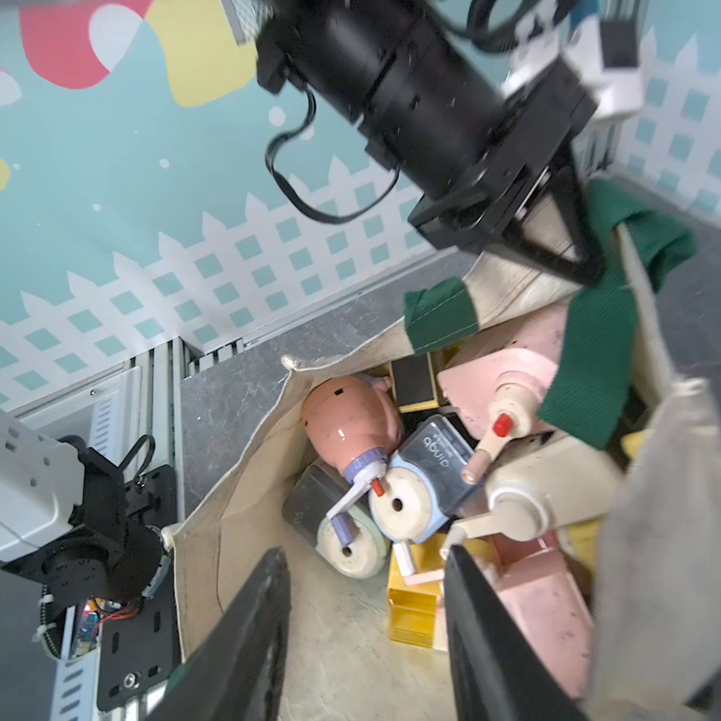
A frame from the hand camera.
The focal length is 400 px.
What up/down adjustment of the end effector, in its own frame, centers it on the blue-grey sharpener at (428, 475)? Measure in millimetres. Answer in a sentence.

Go 110 mm down.

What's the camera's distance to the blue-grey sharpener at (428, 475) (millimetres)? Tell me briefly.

282 mm from the camera.

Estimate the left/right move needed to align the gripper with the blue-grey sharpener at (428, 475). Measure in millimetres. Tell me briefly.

Roughly 40 mm right.

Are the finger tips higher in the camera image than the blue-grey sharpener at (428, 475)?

No.

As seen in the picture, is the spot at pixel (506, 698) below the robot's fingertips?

Yes.

